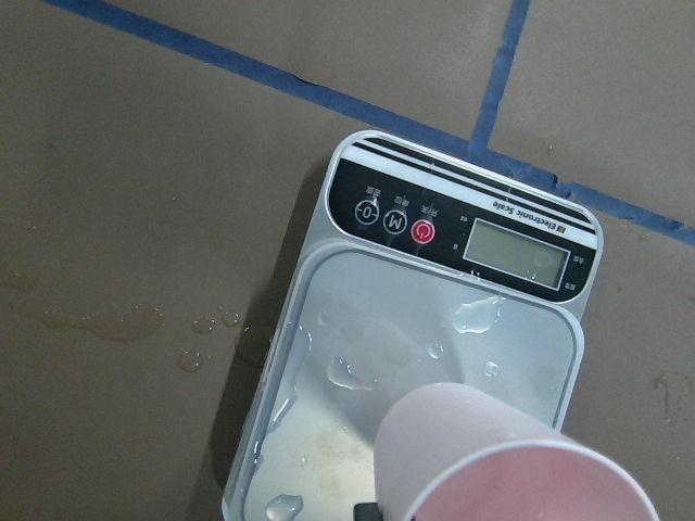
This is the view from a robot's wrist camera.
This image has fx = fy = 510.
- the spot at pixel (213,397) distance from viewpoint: 25.2cm
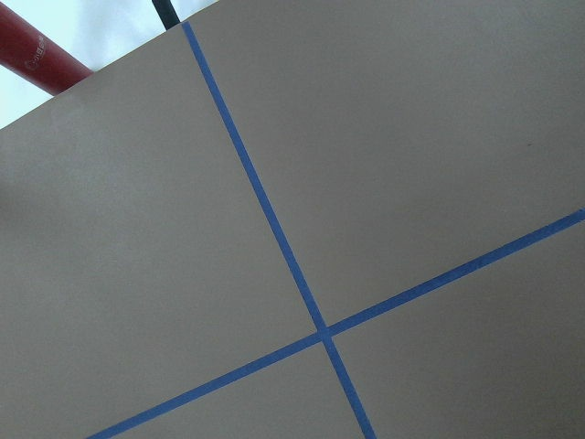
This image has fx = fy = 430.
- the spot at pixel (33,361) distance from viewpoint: 48.0cm
